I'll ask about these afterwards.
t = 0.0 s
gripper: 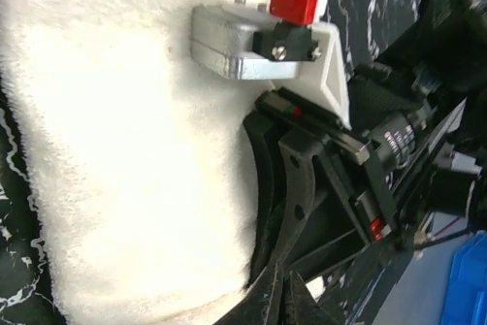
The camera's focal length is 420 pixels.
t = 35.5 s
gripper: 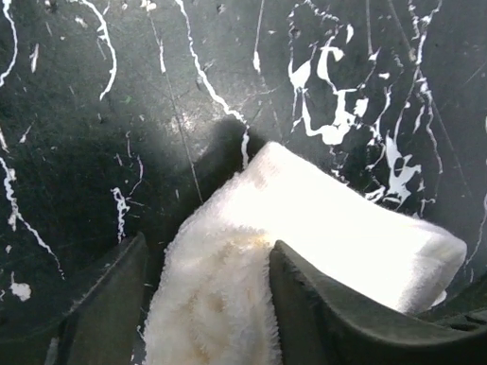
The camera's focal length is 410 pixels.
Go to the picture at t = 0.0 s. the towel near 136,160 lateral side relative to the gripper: left
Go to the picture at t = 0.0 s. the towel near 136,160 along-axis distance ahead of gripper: 2 in
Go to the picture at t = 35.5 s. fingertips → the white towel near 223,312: 1 in
